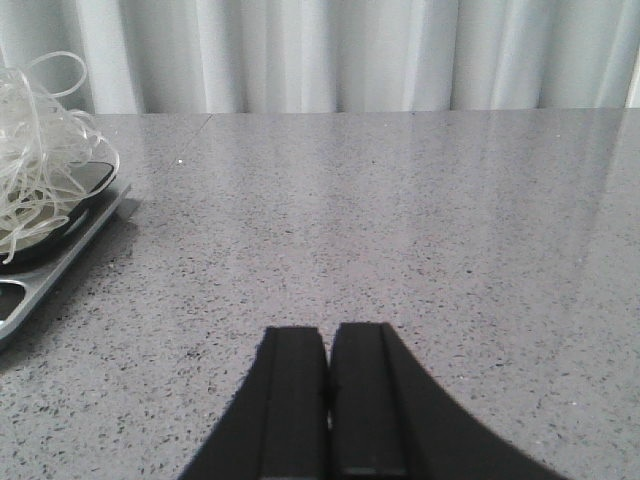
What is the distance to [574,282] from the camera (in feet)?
0.952

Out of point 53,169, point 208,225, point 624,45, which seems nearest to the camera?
point 53,169

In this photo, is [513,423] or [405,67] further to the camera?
[405,67]

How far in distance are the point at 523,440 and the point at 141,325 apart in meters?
0.186

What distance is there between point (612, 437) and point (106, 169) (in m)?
0.342

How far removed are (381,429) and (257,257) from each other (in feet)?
0.812

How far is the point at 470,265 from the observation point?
12.11 inches

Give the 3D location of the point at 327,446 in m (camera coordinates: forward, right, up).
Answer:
(0.078, 0.002, -0.034)

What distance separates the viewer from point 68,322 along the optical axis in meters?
0.262

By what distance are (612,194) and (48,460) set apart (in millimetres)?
421

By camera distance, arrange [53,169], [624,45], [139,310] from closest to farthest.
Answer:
1. [139,310]
2. [53,169]
3. [624,45]

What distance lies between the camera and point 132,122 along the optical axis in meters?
0.632

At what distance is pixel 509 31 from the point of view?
0.632m

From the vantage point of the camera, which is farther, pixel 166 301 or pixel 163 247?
pixel 163 247

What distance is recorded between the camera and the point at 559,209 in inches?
14.95

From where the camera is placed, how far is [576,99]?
68.1 cm

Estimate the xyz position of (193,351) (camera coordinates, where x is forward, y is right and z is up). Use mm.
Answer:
(239, -60, -60)

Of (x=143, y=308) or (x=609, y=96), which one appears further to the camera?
(x=609, y=96)

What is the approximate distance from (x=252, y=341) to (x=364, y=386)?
0.545ft

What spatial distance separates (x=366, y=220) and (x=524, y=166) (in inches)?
7.62

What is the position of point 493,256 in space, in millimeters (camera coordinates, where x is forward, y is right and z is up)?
(317, 113, -18)

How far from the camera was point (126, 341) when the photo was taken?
24.7 cm

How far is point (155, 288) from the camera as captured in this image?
0.948 ft
